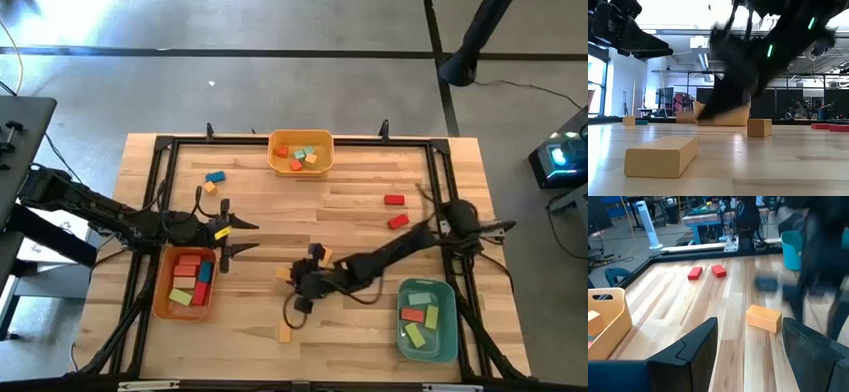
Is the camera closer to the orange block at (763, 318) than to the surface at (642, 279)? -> Yes
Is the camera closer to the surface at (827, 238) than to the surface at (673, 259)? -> Yes
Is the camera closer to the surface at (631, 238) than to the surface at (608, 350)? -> No
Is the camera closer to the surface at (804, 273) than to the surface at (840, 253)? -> No
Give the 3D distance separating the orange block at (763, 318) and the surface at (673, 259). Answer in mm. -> About 490 mm
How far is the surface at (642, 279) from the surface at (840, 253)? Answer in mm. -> About 560 mm
